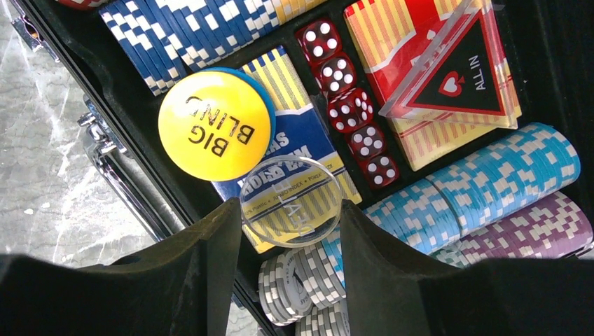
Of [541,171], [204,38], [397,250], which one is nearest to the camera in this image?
[397,250]

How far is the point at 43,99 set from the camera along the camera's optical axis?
163mm

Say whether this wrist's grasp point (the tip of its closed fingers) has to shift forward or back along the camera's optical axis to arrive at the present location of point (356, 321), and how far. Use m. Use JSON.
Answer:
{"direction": "back", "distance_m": 0.058}

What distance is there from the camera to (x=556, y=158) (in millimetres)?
152

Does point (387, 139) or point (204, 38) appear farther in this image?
point (387, 139)

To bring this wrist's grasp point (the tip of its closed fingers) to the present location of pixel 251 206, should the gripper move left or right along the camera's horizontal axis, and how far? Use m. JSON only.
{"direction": "left", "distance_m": 0.021}

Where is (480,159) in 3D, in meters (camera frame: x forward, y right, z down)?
(0.162, 0.095, -0.004)

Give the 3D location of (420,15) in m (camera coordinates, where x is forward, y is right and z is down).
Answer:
(0.143, 0.056, -0.071)

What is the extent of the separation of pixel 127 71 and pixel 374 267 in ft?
0.437

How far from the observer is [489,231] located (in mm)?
174

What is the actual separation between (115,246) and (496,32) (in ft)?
0.800

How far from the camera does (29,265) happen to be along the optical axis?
0.035 meters

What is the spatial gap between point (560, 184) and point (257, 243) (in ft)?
0.535

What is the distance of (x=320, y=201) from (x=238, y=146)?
5.3cm

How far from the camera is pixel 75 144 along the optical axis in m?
0.171

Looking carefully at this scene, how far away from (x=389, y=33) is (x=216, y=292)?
0.133 metres

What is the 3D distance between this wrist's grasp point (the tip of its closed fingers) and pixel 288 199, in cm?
1.1

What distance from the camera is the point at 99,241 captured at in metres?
0.189

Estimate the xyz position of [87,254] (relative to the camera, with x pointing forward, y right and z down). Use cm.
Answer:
(19.1, -13.7, 5.6)

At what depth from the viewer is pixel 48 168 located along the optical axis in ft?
0.569

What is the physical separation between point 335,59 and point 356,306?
0.108m

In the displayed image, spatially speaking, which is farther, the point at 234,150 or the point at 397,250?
the point at 234,150

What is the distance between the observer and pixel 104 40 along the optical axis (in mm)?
130

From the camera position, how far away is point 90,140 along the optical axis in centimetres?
14.9

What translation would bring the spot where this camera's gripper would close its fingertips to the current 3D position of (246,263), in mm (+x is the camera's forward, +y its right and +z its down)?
(14, -25, 34)

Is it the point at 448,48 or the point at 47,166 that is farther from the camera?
the point at 47,166

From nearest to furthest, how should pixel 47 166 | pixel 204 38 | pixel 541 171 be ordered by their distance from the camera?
pixel 204 38
pixel 541 171
pixel 47 166
